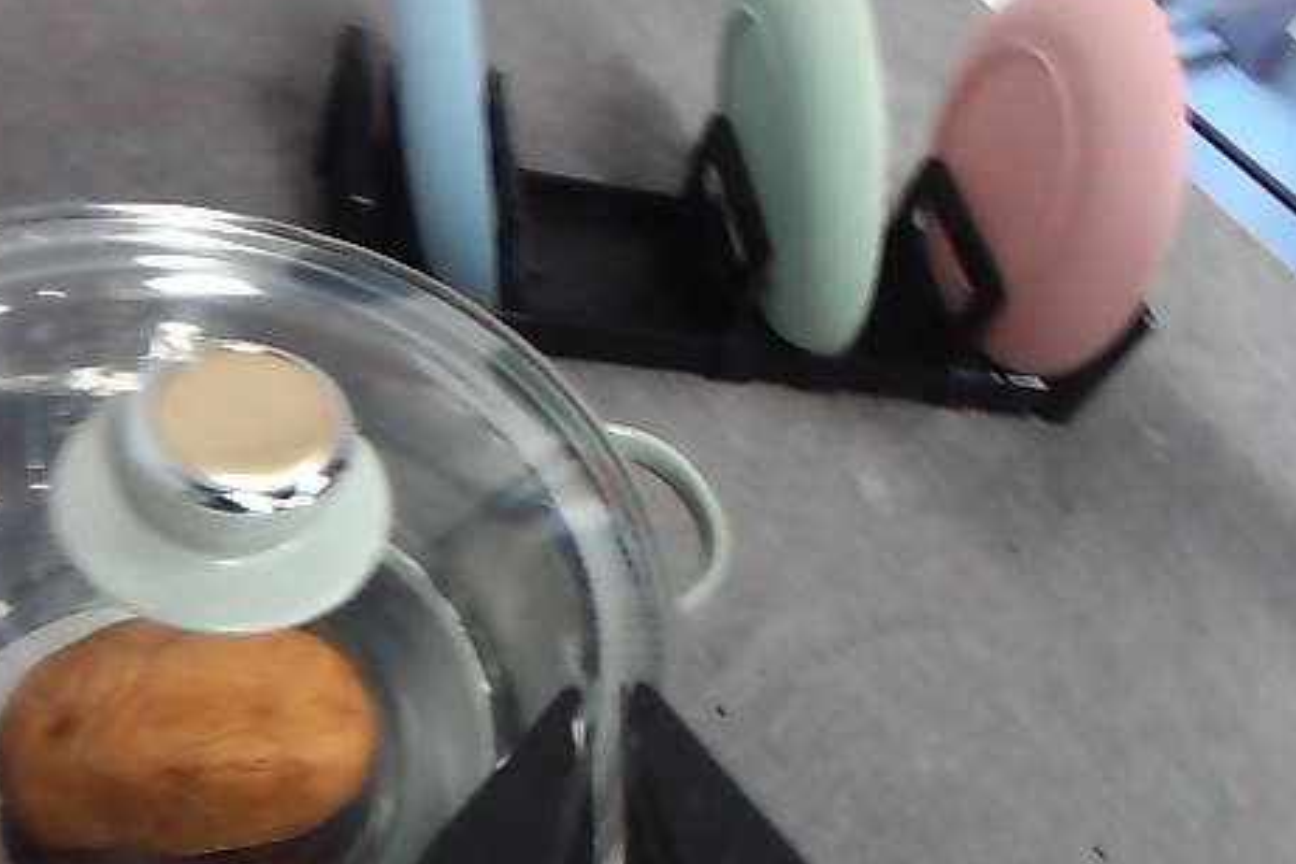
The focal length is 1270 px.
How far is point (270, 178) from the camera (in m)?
0.61
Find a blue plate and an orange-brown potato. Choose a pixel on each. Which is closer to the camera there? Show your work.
Blue plate: pixel (439, 51), depth ≈ 44.0 cm
Orange-brown potato: pixel (158, 739), depth ≈ 31.6 cm
Comparison: 31.6 < 44.0
Closer: orange-brown potato
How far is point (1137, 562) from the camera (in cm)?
63.8
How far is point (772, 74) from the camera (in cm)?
53.0
